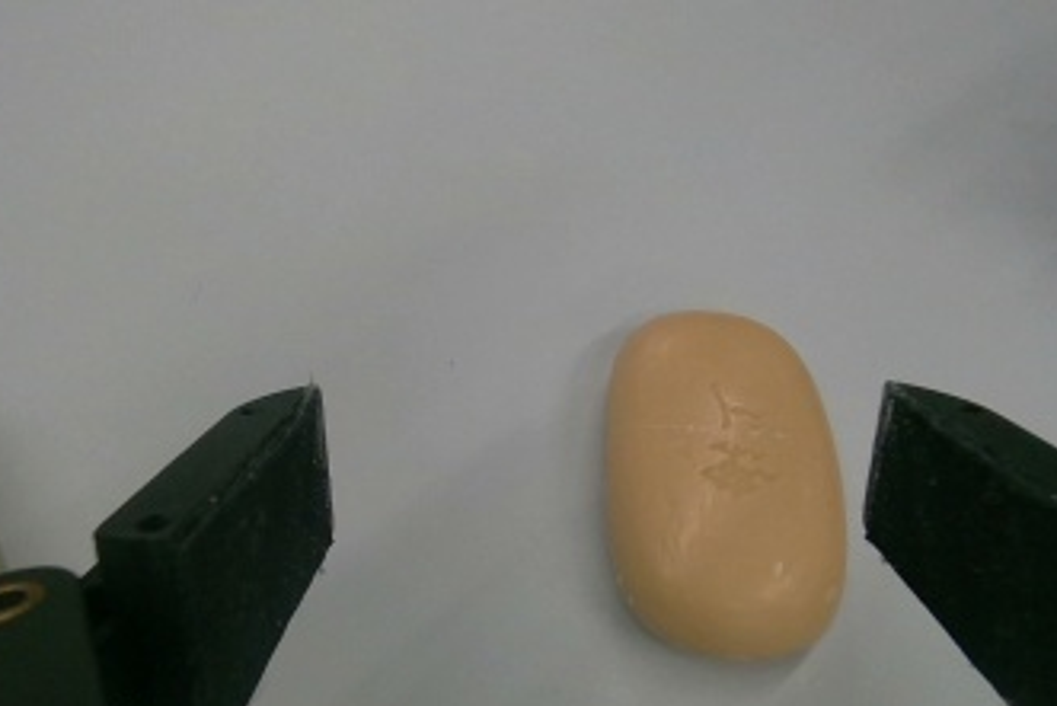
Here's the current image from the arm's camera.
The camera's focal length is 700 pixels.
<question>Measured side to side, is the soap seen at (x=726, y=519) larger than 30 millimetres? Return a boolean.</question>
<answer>true</answer>
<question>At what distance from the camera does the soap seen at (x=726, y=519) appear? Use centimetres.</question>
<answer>15.6 centimetres</answer>
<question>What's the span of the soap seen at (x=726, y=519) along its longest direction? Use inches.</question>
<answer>3.5 inches</answer>
